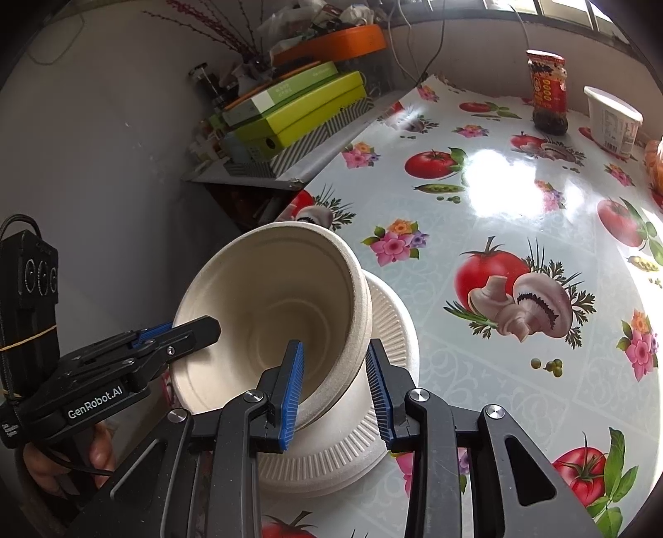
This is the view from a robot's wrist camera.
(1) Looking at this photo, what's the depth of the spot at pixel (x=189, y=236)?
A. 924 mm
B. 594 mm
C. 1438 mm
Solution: A
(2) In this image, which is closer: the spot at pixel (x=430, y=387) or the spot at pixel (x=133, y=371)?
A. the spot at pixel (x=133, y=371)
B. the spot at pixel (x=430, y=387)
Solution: A
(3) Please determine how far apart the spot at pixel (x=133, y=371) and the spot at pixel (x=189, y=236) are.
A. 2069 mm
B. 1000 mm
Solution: B
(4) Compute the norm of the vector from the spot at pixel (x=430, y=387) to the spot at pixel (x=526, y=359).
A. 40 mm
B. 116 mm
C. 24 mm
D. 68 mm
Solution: D
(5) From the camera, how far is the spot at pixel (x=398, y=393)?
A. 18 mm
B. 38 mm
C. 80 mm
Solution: C
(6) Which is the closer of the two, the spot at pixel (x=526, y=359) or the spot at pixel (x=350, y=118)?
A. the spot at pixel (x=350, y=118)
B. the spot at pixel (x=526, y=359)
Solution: B
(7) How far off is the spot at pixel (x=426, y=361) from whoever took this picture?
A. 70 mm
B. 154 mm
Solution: B
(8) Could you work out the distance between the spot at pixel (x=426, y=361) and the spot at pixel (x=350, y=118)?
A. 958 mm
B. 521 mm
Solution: B
